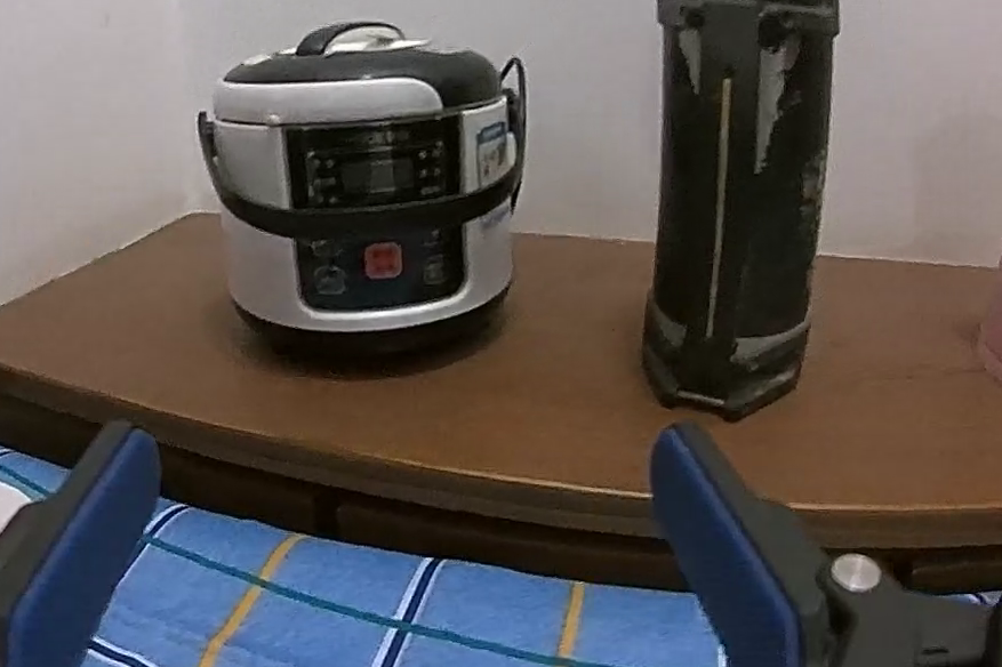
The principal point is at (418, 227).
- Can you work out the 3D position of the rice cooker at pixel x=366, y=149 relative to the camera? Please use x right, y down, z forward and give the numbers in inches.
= [-0.8, -2.1, 16.2]
